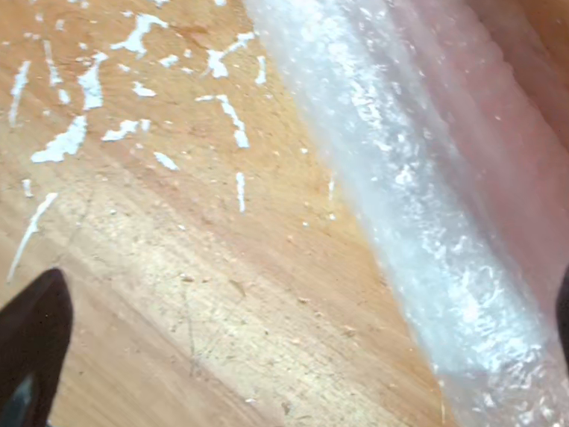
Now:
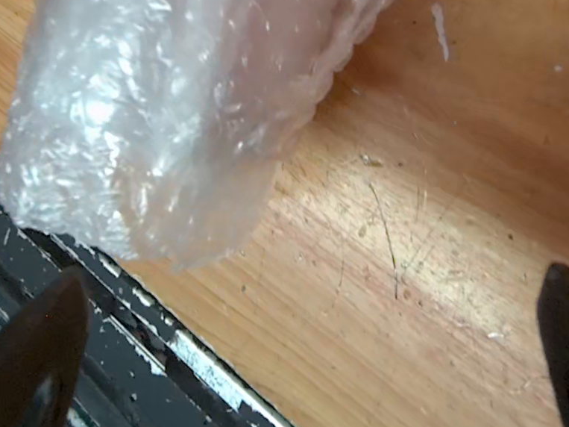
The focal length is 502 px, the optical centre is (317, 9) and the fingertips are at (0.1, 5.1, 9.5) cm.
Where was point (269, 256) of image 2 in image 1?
[104, 347]
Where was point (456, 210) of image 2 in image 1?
[236, 315]
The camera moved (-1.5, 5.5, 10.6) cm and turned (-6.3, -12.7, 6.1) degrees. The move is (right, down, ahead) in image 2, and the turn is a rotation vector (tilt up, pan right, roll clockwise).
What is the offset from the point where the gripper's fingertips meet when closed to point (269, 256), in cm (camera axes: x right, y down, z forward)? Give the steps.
Match in image 1: (104, 347)
Lens distortion: small, but non-square pixels can throw off triangulation
Estimated depth ≈ 19.5 cm
Right of the camera ≈ -1.8 cm
Down from the camera ≈ 9.0 cm
From the fingertips = (right, down, depth) − fingertips = (-1.8, 9.0, 19.5) − (0.1, 5.1, 9.5) = (-1.9, 3.9, 10.0) cm
Would the fingertips close on that exact spot? no
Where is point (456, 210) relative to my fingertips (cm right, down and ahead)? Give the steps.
Match in image 1: (236, 315)
Lens distortion: small
Corrected for the turn = (236, 315) rotated by (6.3, 12.7, -6.1) degrees = (377, 243)
Shift in x = 377 − 456 = -79 px
Pixels from centre = 377 − 317 = 60 px
Depth = (focal length × move right − pixels from centre × move ahead) / shift = (502 × (-1.5) − 60 × 10.6) / (-79) = (-753 − 636) / (-79) = -1389 / (-79) = 17.6 cm
Right of the camera ≈ 4.9 cm
Down from the camera ≈ 6.6 cm
From the fingertips = (right, down, depth) − fingertips = (4.9, 6.6, 17.6) − (0.1, 5.1, 9.5) = (4.8, 1.5, 8.1) cm
Would the fingertips close on that exact spot? no
